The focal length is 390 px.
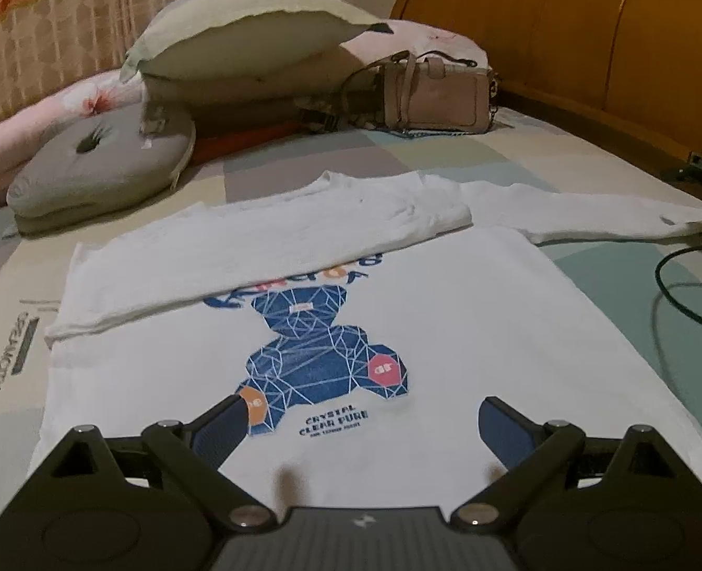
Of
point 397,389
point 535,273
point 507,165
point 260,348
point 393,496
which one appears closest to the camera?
point 393,496

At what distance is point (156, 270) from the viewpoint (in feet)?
1.049

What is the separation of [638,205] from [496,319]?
0.345 meters

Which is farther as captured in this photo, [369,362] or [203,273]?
[203,273]

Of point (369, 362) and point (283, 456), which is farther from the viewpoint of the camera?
point (369, 362)

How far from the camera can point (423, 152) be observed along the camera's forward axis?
54.8 cm

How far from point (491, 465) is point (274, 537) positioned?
148 mm

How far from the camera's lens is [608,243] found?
12.96 inches

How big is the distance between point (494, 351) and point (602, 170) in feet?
1.646

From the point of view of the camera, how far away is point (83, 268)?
324 millimetres

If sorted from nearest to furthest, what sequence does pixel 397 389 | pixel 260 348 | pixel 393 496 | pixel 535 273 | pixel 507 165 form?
pixel 393 496
pixel 397 389
pixel 260 348
pixel 535 273
pixel 507 165

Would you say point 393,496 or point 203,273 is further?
point 203,273

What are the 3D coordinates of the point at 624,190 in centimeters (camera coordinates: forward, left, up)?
(45.7, -40.0, 14.7)

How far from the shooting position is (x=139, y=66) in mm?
424

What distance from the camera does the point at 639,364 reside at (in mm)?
205

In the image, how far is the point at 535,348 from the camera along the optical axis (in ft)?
0.741

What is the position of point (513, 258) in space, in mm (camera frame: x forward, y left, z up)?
(302, -134, 24)

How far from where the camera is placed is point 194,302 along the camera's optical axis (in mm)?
283

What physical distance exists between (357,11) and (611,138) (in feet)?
1.786

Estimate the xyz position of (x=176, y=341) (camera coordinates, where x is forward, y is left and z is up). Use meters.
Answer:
(0.249, 0.122, -0.037)

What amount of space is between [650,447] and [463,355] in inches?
6.19

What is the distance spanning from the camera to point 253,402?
206 millimetres

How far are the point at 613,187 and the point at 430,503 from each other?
1.728 feet
